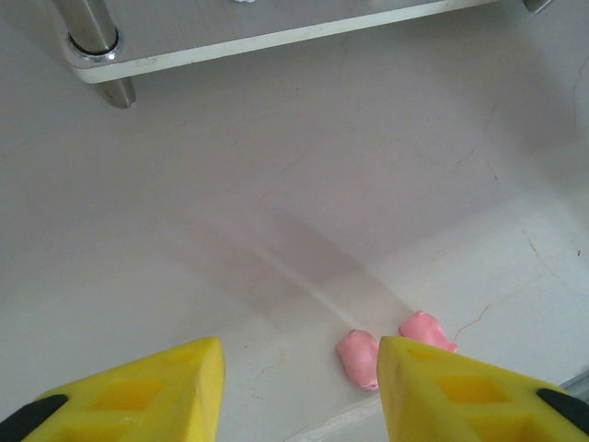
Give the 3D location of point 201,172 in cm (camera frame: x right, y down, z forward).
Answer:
(-7.4, -3.8, 28.4)

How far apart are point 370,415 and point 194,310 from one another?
0.156 m

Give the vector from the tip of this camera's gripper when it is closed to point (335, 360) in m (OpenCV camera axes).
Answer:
(0.030, 0.073, 0.184)

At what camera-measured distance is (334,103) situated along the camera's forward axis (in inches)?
12.82

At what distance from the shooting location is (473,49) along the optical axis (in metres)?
0.379

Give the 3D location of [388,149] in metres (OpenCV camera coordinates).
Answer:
(0.085, -0.064, 0.329)

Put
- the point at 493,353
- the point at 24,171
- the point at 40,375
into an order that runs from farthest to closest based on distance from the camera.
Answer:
the point at 493,353 > the point at 24,171 > the point at 40,375

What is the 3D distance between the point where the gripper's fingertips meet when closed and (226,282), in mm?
186

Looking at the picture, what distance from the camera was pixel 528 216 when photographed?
1.146 ft

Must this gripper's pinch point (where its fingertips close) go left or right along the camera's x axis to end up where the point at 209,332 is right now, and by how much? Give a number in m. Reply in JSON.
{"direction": "left", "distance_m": 0.064}

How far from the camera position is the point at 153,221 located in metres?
0.269

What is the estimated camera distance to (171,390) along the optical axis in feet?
0.215

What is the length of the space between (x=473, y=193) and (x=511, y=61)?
6.63 inches

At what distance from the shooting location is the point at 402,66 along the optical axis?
352 millimetres

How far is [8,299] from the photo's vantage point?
0.777 ft

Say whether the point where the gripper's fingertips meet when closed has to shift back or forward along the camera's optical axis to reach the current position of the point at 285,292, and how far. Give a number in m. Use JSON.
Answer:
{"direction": "forward", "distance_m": 0.187}

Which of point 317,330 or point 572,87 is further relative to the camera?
point 572,87

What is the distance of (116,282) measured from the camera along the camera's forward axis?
254 millimetres

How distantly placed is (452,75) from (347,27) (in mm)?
149

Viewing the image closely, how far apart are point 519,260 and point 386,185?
0.484ft

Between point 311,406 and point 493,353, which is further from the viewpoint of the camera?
point 493,353

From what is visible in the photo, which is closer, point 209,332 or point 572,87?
point 209,332

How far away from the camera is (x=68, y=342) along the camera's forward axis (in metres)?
0.240

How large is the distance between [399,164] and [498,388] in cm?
28.1

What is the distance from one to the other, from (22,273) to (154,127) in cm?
13.7

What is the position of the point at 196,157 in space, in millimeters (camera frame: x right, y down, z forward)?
(-78, -50, 286)

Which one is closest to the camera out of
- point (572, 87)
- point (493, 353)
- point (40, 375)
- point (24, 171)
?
point (40, 375)
